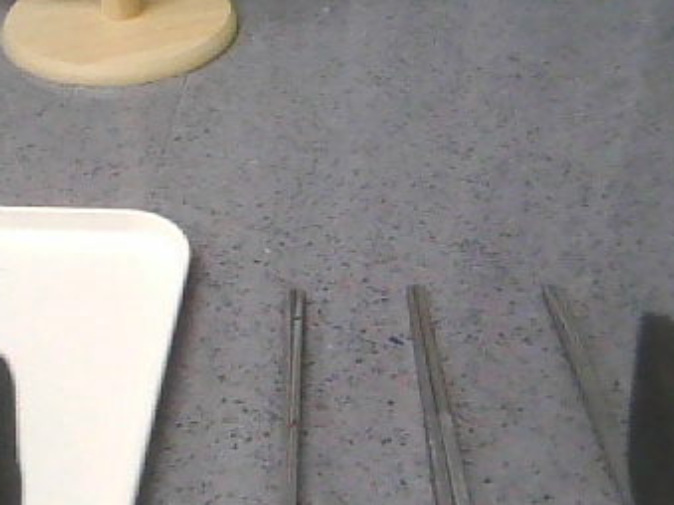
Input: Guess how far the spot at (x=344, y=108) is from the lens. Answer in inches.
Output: 21.8 inches
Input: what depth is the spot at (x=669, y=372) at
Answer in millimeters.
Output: 107 millimeters
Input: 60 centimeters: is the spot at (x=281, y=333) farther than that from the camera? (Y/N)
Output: N
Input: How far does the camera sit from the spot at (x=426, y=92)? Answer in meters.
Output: 0.569 meters
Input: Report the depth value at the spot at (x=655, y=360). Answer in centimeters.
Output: 11.2 centimeters
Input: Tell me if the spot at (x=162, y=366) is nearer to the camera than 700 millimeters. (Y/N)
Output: Y
